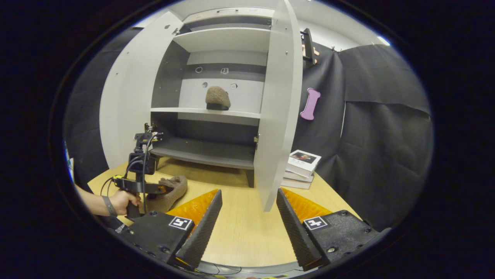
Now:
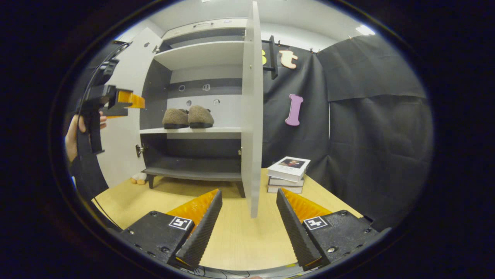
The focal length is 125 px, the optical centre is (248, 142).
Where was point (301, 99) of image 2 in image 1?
[318, 94]
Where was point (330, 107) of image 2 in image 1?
[346, 106]
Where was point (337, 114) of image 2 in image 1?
[351, 115]
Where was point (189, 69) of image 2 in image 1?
[209, 51]
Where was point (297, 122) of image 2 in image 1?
[311, 117]
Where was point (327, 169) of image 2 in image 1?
[333, 168]
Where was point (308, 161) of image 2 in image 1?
[319, 157]
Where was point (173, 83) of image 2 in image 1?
[190, 64]
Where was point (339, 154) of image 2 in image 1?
[347, 155]
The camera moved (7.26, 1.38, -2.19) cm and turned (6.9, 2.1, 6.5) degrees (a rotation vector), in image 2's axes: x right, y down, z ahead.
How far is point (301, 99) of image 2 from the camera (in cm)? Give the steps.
Same point in image 1: (318, 94)
Lens distortion: too large to triangulate
Depth by eye ≈ 118.7 cm
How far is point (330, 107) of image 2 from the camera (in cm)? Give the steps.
Same point in image 1: (346, 106)
Lens distortion: too large to triangulate
Depth by eye ≈ 115.9 cm
